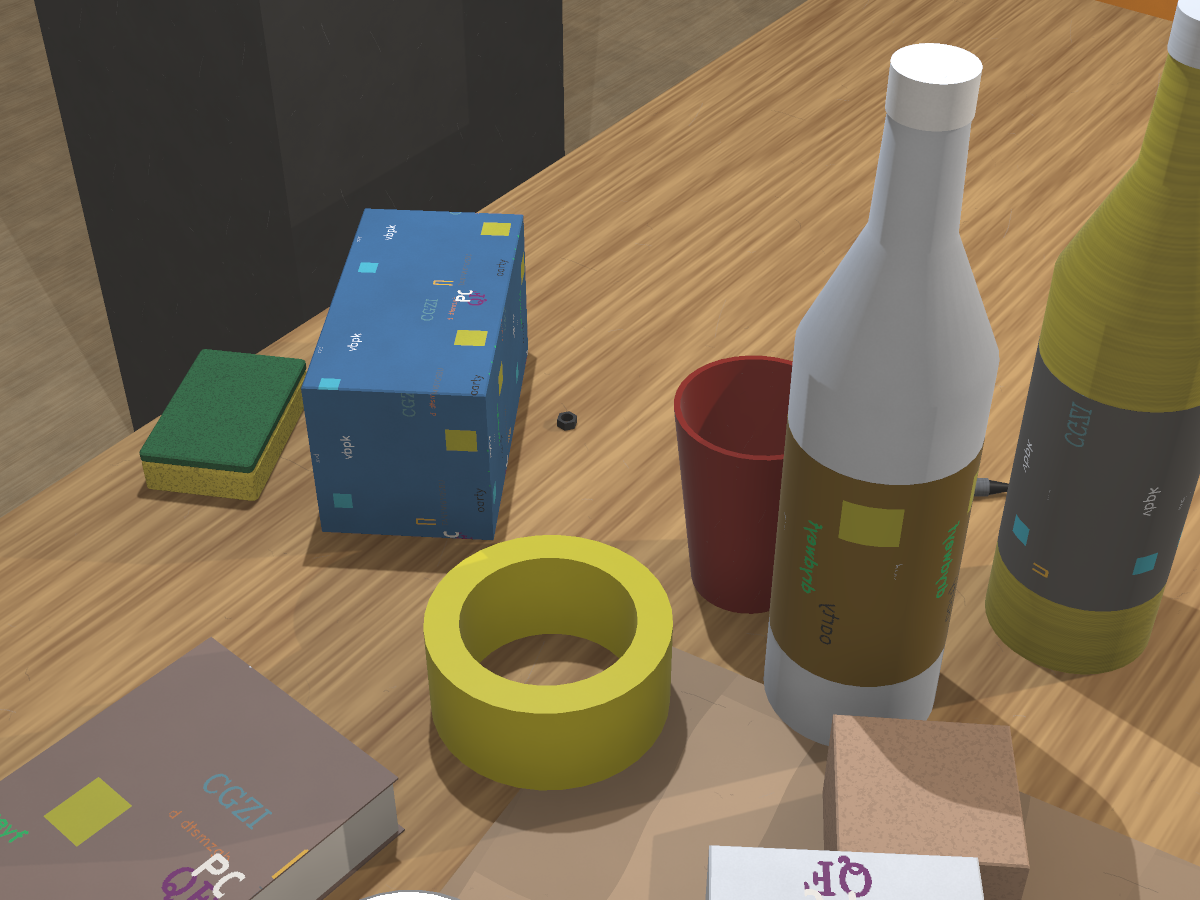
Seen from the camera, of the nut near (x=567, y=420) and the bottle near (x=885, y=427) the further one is the nut.
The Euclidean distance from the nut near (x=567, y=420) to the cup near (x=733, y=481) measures 8 inches.
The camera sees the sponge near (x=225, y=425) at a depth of 33 inches.
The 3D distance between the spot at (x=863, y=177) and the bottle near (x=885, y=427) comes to 21 inches.
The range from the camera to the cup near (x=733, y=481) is 28 inches.
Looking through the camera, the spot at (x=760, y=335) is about 37 inches away.
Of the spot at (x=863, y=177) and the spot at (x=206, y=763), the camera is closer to the spot at (x=206, y=763).
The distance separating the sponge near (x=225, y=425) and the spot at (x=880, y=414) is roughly 15 inches.
